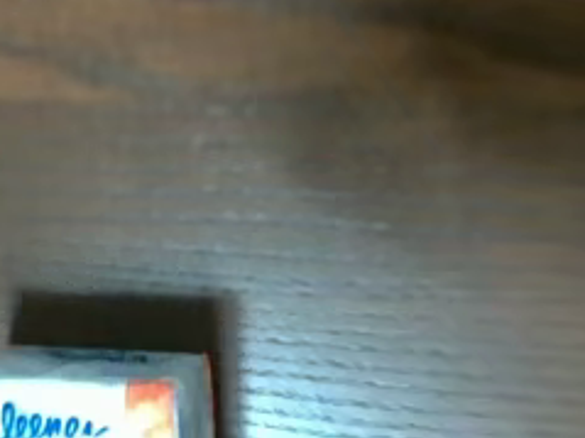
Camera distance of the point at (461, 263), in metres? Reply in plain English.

The range from the camera to the point at (461, 263) is 0.16 metres.

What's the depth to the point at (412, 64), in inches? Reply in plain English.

Measured from the camera, the point at (412, 64) is 6 inches away.

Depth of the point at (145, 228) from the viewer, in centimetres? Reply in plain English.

The point at (145, 228) sits 17 centimetres from the camera.

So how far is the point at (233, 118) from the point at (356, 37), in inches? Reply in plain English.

Between the point at (233, 118) and the point at (356, 37), the distance is 1 inch.

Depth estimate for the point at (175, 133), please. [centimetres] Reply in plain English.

Looking through the camera, the point at (175, 133) is about 17 centimetres away.

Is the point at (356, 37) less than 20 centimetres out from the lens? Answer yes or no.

Yes.

